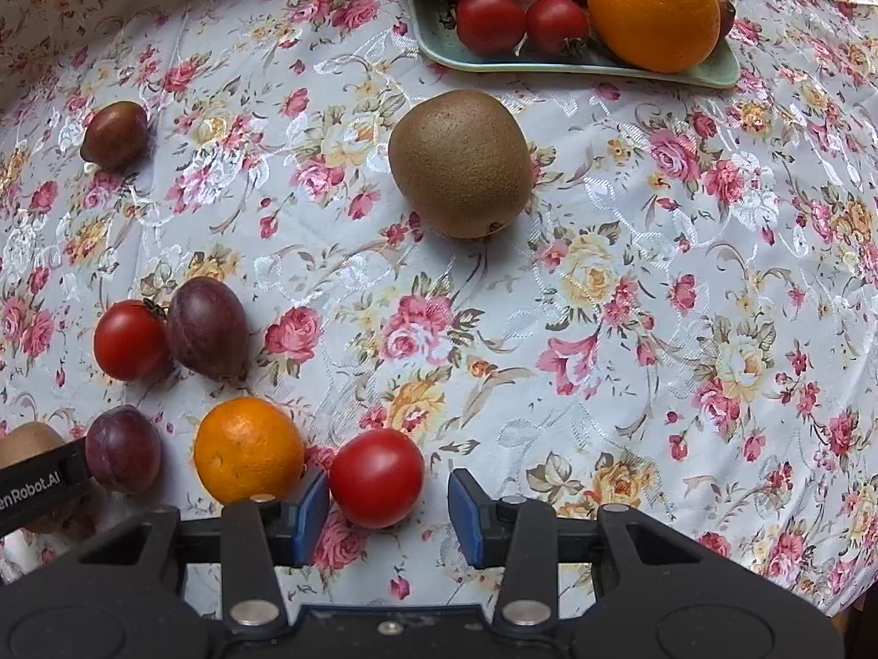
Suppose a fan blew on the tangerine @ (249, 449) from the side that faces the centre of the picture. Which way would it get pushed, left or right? left
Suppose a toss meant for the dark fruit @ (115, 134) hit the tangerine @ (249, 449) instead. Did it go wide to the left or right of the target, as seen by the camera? right
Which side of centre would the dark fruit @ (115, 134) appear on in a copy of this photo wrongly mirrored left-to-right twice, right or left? left
